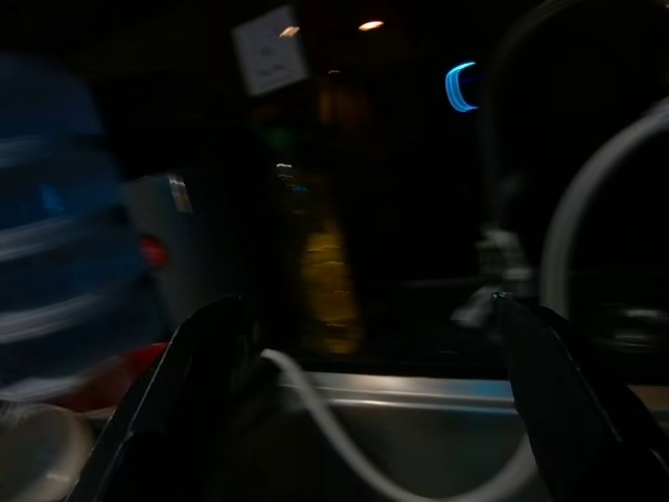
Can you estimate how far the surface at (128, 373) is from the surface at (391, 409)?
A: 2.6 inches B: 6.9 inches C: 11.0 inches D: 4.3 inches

C

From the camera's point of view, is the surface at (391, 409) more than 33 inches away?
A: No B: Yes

A

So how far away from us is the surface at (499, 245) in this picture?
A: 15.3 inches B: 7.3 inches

A

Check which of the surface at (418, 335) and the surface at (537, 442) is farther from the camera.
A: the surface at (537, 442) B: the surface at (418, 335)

B

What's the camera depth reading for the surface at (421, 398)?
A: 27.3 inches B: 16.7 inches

B

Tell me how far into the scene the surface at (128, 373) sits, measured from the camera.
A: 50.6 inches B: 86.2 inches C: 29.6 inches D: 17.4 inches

D

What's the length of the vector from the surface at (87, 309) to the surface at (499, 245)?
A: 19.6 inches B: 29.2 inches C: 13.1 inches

A

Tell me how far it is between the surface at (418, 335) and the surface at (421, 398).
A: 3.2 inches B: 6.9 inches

A

